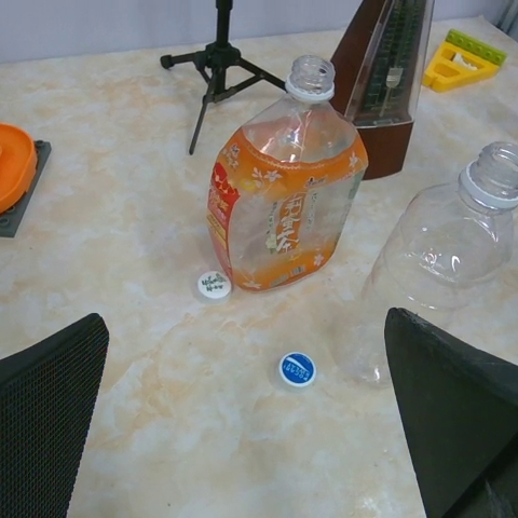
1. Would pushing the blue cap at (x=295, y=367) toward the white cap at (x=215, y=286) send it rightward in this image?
No.
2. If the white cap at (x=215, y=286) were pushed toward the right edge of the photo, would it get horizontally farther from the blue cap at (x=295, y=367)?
No.
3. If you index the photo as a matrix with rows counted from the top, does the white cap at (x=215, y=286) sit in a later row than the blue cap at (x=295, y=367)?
No.
